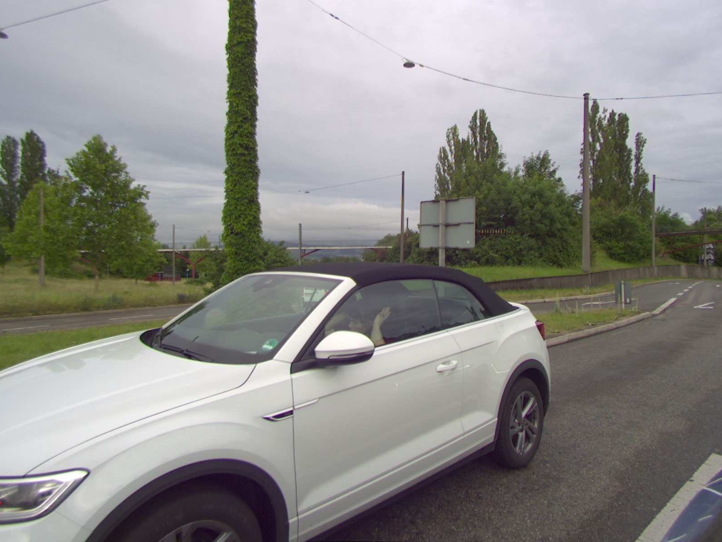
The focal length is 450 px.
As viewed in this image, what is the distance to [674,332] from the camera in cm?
1076

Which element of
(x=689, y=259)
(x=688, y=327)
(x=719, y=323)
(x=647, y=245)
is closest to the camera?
(x=688, y=327)

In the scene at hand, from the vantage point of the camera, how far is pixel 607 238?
152ft

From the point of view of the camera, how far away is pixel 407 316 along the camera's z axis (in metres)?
4.03

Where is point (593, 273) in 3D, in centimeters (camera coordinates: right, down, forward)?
(1440, 15, 2794)

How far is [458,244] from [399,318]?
10338 mm

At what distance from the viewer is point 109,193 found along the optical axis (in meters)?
29.2

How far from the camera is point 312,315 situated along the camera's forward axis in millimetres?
3992

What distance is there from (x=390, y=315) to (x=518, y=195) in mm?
30815

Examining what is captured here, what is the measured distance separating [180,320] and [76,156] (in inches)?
1282

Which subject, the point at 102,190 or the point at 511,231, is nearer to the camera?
the point at 102,190

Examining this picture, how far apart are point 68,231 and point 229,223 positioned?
748 inches

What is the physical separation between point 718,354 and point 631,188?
82836mm

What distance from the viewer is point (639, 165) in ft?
244

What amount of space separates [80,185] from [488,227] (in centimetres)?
2878

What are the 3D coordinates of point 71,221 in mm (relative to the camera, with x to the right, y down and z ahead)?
(-18657, -3045, 28717)

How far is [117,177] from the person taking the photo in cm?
2944

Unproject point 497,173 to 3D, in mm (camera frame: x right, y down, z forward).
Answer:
(10653, -7323, 34964)

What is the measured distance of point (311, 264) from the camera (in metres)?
3.01

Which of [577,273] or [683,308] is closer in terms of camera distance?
[683,308]

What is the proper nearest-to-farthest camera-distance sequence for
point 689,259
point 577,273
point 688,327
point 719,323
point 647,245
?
point 688,327, point 719,323, point 577,273, point 647,245, point 689,259

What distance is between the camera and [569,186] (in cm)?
3407

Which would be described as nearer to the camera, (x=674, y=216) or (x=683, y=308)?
(x=683, y=308)
